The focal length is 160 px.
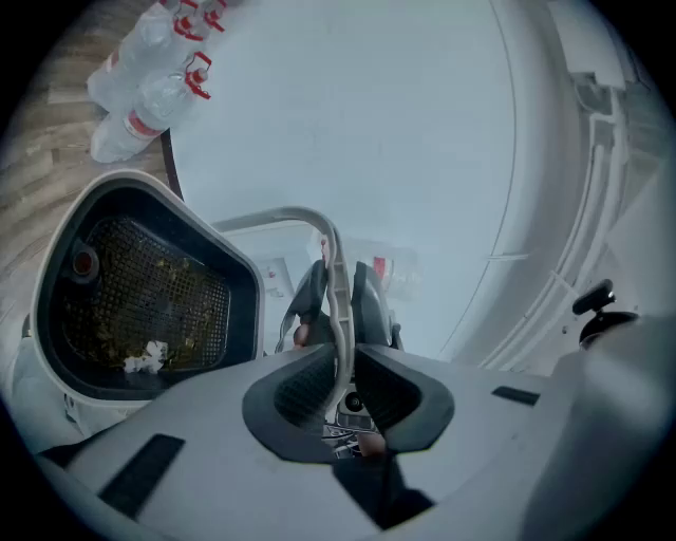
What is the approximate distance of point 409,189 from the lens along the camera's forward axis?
0.711 m

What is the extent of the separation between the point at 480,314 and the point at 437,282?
33.68 inches

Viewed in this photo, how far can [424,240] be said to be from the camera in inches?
33.88

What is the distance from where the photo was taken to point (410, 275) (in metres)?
0.731

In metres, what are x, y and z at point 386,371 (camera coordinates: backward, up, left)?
(-0.074, -0.054, -0.024)

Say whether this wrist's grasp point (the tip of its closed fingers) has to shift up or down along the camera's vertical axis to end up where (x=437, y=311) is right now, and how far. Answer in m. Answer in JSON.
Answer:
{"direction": "down", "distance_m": 0.302}

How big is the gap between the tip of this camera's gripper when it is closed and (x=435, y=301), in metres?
1.291

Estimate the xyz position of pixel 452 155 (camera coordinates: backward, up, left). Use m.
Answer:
(-0.604, 0.574, -0.568)

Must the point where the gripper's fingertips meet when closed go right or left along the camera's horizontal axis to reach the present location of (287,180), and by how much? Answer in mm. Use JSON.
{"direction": "left", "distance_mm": 255}

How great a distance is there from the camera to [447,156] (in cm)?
60.9

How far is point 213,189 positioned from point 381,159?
86.8 centimetres

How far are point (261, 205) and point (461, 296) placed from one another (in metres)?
1.559

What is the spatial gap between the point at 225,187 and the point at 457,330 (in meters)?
2.234

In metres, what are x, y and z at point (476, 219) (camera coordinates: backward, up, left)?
(-0.780, 0.309, -0.842)

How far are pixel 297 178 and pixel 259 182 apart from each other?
0.635 ft

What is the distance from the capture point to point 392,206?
29.85 inches

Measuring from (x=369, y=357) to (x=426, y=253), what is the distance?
974 mm

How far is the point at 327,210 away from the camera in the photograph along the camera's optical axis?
0.767 metres

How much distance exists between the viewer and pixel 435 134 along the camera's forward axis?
0.556m

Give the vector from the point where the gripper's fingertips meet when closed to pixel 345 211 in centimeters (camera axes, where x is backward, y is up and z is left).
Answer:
(-66.1, 34.2, -2.2)

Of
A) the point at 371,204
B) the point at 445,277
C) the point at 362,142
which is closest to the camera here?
the point at 362,142

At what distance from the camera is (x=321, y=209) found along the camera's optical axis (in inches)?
30.05

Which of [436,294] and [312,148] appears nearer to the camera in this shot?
[312,148]

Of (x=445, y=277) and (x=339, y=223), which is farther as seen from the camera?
(x=445, y=277)

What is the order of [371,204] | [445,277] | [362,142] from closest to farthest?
[362,142] < [371,204] < [445,277]

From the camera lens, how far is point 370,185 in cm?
70.3
